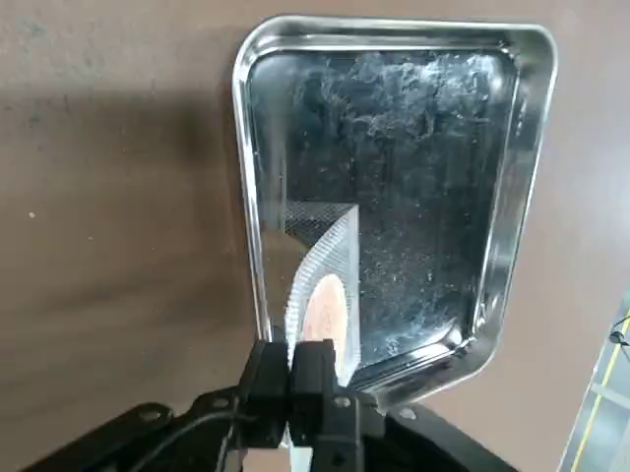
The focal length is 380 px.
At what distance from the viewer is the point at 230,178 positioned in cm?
19.7

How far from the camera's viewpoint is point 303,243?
0.228 metres

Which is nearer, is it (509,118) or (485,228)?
(509,118)

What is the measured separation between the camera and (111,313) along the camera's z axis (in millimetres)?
196

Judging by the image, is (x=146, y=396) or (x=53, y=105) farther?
(x=146, y=396)

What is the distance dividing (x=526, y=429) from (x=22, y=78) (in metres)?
0.563

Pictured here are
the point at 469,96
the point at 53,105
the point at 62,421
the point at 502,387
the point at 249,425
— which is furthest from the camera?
the point at 502,387

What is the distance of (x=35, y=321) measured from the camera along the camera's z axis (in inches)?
7.17

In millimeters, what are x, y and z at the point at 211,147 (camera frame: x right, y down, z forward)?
(-53, -46, 188)

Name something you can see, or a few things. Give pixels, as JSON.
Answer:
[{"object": "mesh", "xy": [351, 261]}]

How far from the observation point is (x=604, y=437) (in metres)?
2.430

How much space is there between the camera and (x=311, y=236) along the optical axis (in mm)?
229

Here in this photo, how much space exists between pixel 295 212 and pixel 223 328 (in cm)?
8.2

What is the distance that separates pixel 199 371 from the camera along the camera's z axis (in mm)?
232

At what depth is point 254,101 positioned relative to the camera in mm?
187

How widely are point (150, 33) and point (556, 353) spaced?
18.72 inches

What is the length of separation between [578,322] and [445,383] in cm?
21.0

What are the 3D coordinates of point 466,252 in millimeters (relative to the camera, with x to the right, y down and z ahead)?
(114, 9, 293)
